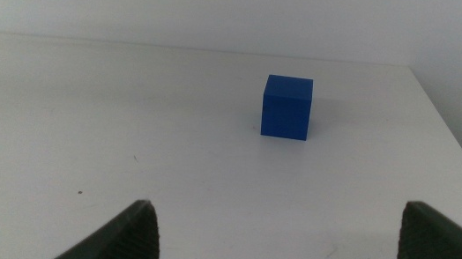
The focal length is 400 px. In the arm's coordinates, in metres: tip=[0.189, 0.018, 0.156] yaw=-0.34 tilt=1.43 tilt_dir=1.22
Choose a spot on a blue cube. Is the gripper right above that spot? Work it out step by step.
Blue cube: pixel (287, 107)
Going straight down, the gripper lands: below the image
Error right in the image: about 0.029 m
Error up in the image: about 0.288 m
Image right, in the arm's axes = (cos(yaw), sin(yaw)) = (cos(-0.34), sin(-0.34)) = (0.943, -0.333)
Image up, in the arm's axes = (-sin(yaw), cos(yaw)) = (0.333, 0.943)
Move = error right * image right + error up * image up = 0.029 * (0.943, -0.333) + 0.288 * (0.333, 0.943) = (0.123, 0.262) m
Goal = tip + move = (0.189, 0.018) + (0.123, 0.262) = (0.312, 0.280) m
Distance to move = sqrt(0.123^2 + 0.262^2) = 0.289 m
Lined up (within 0.02 m)? 0.289 >= 0.02, so no
